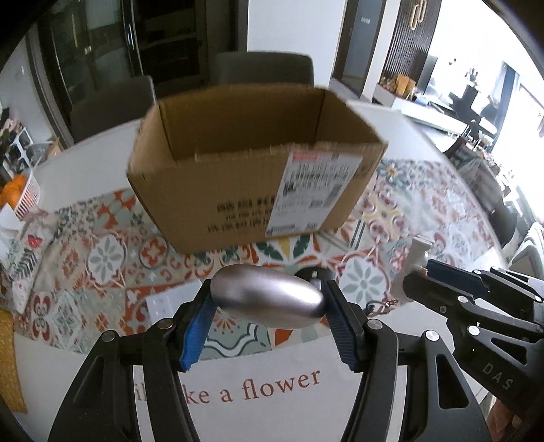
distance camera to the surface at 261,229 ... 24.3 cm
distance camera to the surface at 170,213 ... 18.2 cm
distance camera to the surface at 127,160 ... 36.1 cm
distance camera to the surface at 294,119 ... 27.5 cm
